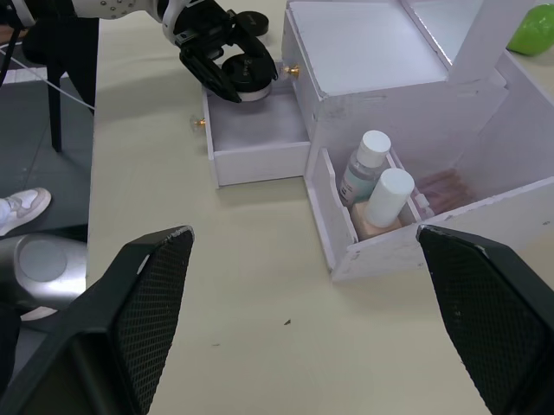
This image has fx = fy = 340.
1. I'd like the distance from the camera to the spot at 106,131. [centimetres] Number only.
39.1
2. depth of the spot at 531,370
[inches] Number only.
2.4
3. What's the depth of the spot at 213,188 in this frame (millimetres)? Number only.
363
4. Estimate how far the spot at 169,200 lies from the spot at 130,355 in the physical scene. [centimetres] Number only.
30.2
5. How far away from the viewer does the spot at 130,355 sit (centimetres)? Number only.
6.1
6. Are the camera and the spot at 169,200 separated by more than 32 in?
no
